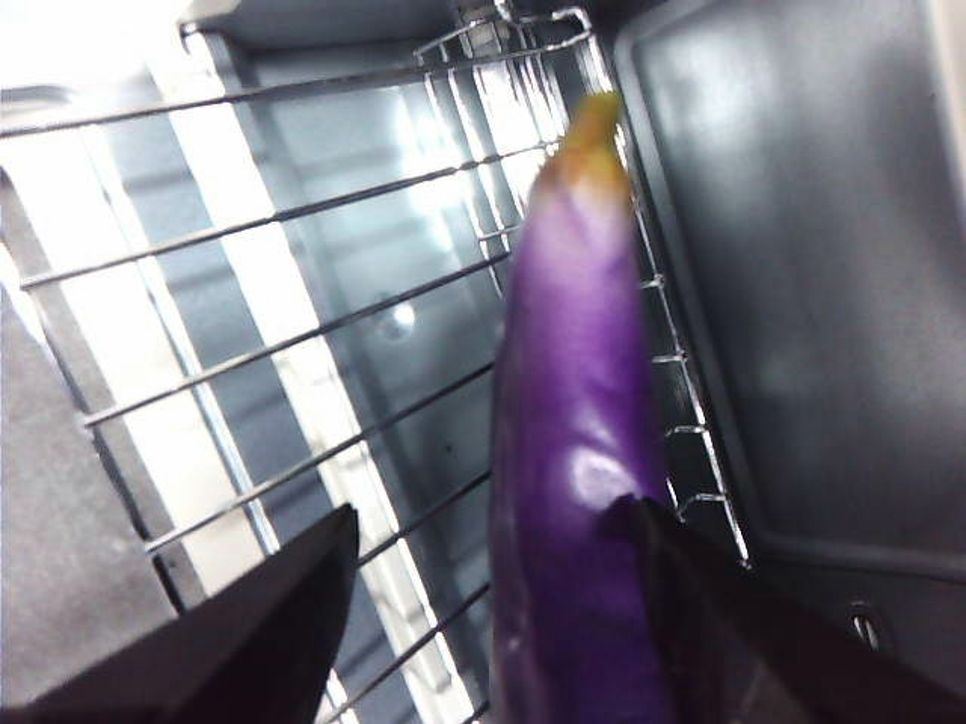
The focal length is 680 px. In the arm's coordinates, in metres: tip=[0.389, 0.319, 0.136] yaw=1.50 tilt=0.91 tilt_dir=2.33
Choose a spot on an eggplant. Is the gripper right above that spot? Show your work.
Eggplant: pixel (581, 515)
Where the gripper would land: (500, 523)
Gap right in the image ~ 0.006 m
Gap up in the image ~ 0.001 m
Image right, in the arm's axes = (cos(yaw), sin(yaw)) = (cos(1.50), sin(1.50)) = (0.071, 0.997)
Image up, in the arm's axes = (-sin(yaw), cos(yaw)) = (-0.997, 0.071)
Move = gap right * image right + gap up * image up = 0.006 * (0.071, 0.997) + 0.001 * (-0.997, 0.071) = (-0.001, 0.006) m
Target = tip + move = (0.389, 0.319) + (-0.001, 0.006) = (0.388, 0.325) m
Distance to move = sqrt((-0.001)**2 + 0.006**2) = 0.006 m
Lined up (within 0.02 m)? 0.006 < 0.02, so yes
